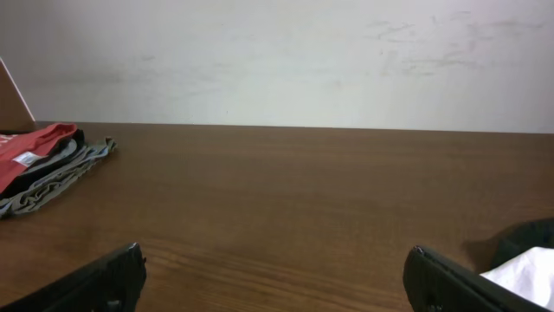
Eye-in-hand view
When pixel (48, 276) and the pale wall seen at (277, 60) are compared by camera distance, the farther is the pale wall seen at (277, 60).
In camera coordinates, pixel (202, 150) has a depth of 59.2 cm.
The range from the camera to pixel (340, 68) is 56.6 cm.
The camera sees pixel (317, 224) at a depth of 36.3 cm.
